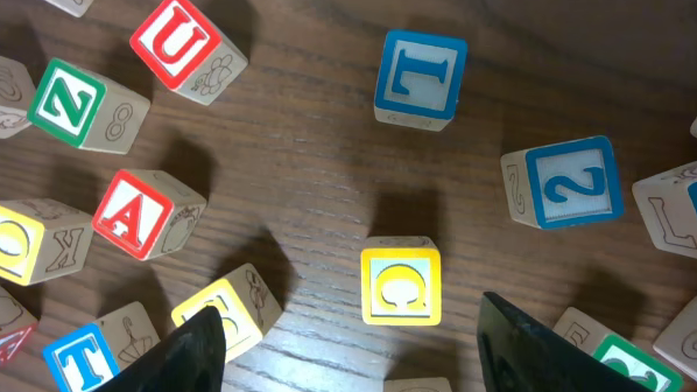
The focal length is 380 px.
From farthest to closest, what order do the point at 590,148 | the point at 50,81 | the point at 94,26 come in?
the point at 94,26 → the point at 50,81 → the point at 590,148

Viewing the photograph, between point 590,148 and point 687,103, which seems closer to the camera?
point 590,148

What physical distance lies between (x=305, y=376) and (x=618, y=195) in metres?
0.15

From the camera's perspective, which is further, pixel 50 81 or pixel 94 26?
pixel 94 26

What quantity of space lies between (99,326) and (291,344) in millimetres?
84

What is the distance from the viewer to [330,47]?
6.85 inches

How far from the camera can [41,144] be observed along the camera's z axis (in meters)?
0.19

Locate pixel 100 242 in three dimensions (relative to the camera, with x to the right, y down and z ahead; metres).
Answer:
(-0.126, 0.023, 0.188)

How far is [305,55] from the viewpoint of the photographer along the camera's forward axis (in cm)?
17.5

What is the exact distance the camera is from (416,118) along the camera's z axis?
0.15 m

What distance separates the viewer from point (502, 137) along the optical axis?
0.548 ft

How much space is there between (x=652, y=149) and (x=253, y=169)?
174 mm

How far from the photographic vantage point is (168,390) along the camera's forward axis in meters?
0.07

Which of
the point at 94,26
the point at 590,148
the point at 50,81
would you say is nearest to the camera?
the point at 590,148

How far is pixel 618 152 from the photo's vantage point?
162 mm

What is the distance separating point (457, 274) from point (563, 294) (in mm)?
46

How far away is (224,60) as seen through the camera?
160mm

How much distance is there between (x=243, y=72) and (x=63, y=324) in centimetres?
16.0

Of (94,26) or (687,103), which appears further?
(94,26)

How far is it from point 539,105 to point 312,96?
10.0 cm

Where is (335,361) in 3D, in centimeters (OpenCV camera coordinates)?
(-0.6, 7.8, 17.7)

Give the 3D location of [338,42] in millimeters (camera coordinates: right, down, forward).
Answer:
(-5, -70, 173)

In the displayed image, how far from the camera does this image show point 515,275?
168 mm
